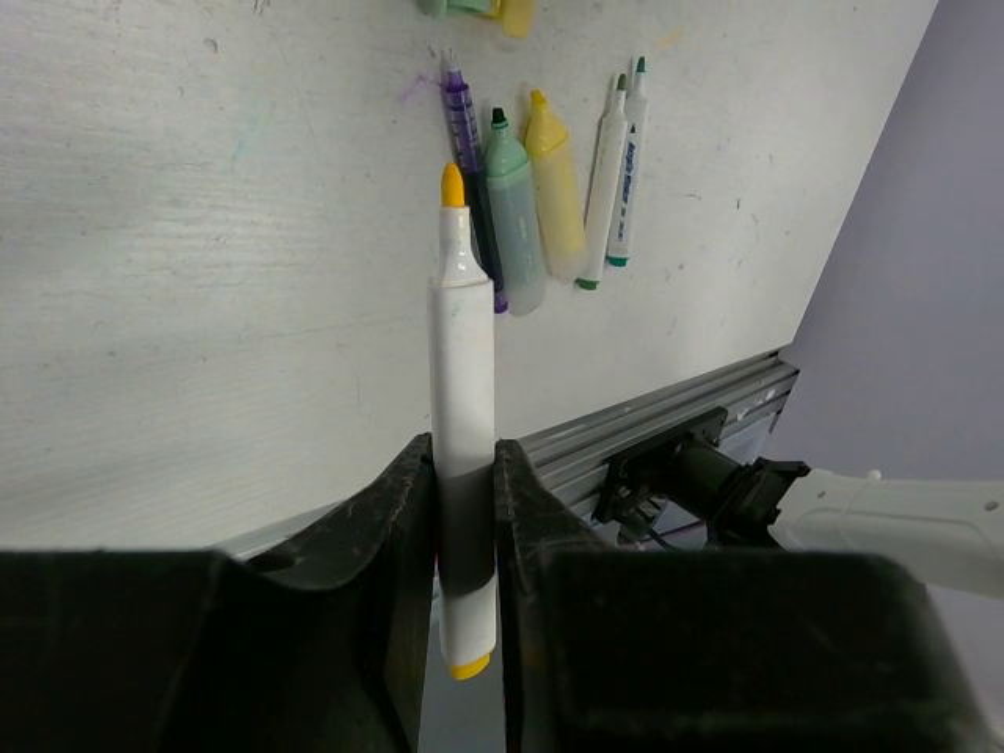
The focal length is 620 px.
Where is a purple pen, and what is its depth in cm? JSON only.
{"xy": [461, 116], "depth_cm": 24.2}
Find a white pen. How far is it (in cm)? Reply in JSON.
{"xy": [461, 298], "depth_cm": 11.1}
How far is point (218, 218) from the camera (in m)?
0.201
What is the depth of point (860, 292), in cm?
69.3
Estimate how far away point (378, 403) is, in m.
0.290
